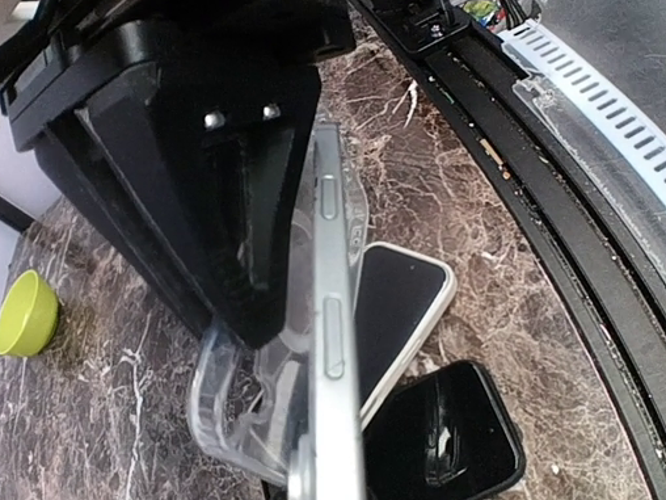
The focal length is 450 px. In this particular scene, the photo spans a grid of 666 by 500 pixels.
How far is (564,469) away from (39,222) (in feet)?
2.647

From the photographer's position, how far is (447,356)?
25.0 cm

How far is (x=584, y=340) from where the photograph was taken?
217mm

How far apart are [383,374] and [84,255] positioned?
44.7cm

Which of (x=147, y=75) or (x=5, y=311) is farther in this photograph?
(x=5, y=311)

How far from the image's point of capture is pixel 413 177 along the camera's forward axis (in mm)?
326

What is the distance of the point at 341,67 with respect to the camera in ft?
1.452

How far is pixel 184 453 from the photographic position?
29.9 cm

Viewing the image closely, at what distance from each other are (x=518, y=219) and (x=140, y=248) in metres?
0.235

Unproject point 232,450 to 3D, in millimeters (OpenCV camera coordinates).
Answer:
(-27, 54, 112)

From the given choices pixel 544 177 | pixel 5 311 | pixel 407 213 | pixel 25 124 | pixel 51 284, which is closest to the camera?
pixel 25 124

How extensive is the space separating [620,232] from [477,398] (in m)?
0.131

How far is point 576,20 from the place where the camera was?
323 millimetres

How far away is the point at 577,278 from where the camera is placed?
237 mm

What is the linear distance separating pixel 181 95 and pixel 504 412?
20.3cm

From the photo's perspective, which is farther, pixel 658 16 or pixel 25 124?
pixel 658 16

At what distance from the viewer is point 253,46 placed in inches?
3.94

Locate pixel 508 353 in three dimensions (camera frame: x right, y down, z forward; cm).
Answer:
(9.8, 5.7, 23.4)

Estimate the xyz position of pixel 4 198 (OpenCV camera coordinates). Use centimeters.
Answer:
(-64.7, -10.8, 72.1)

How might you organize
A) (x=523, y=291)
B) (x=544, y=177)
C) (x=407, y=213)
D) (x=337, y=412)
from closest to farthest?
(x=337, y=412) → (x=523, y=291) → (x=544, y=177) → (x=407, y=213)

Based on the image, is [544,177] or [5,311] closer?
[544,177]

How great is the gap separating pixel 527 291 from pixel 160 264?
209 mm

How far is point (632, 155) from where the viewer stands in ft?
0.808
